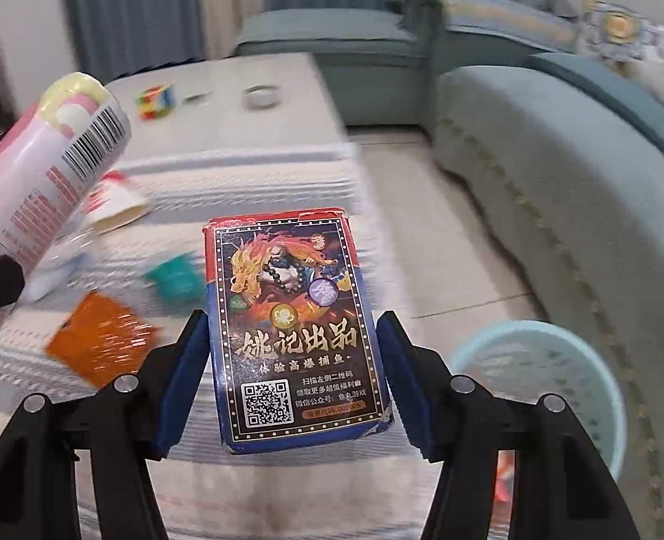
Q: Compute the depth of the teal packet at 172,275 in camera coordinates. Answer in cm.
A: 27 cm
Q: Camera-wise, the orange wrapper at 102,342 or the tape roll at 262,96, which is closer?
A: The orange wrapper
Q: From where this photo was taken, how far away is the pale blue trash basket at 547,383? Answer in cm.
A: 37 cm
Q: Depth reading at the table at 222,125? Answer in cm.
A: 53 cm
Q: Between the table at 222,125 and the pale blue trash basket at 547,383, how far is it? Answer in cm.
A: 66 cm
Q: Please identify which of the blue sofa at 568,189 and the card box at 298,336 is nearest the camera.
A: The card box
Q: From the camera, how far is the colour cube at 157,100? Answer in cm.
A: 53 cm
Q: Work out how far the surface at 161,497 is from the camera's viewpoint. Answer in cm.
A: 17 cm
